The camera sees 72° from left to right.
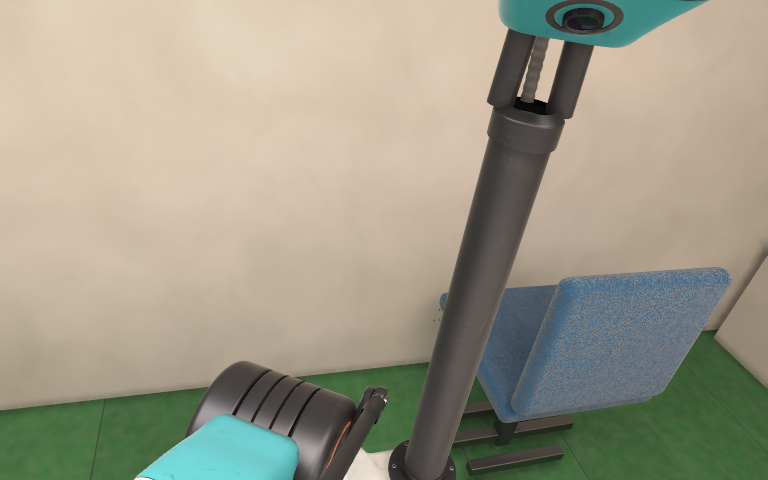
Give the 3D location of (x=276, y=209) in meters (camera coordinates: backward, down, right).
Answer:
(-1.606, -0.092, -0.326)

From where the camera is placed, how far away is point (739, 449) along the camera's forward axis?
2.051 meters

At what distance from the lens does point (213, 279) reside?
1690 millimetres

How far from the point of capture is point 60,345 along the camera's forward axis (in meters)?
1.679

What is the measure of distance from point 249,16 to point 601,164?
1.251m

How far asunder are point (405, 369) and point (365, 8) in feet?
4.548

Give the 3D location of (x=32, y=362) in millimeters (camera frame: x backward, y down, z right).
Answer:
(-1688, 390, -1119)

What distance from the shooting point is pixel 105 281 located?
159.1 cm

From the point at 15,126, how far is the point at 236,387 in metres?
1.187

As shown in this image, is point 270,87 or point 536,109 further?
point 270,87

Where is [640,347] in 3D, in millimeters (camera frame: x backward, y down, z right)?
(-1320, 268, 638)

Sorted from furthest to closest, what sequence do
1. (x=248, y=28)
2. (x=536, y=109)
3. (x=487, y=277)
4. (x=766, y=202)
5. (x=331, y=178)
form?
1. (x=766, y=202)
2. (x=331, y=178)
3. (x=248, y=28)
4. (x=487, y=277)
5. (x=536, y=109)

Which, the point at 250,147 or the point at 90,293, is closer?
the point at 250,147

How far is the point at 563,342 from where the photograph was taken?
1.222m

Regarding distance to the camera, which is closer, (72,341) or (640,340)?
(640,340)

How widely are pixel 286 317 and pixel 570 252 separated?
110.7cm

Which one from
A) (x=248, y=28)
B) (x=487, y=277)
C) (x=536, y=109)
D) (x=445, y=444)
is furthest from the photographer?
(x=248, y=28)

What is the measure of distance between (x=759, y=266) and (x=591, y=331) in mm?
1757

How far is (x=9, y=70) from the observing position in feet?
3.985

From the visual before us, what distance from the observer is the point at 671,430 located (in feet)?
6.834

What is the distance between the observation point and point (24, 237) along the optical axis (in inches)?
57.00

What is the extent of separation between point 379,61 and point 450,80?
221 millimetres

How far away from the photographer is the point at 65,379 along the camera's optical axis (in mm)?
1761
